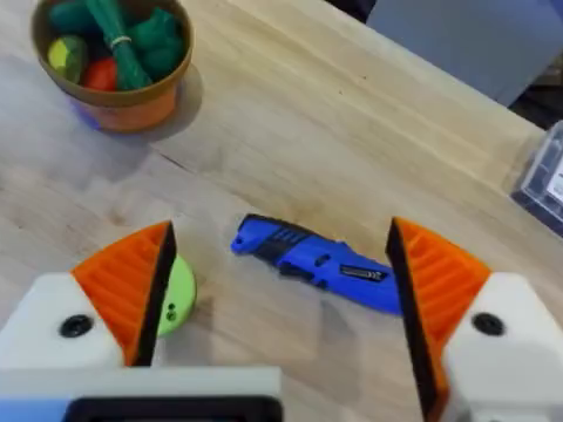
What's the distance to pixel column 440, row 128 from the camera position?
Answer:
~0.556 m.
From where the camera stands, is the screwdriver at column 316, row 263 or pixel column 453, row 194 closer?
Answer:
The screwdriver at column 316, row 263.
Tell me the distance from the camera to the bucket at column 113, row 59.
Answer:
~0.406 m.
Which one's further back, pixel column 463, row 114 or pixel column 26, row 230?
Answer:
Pixel column 463, row 114.
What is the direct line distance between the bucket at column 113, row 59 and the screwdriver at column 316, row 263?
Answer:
~0.277 m.
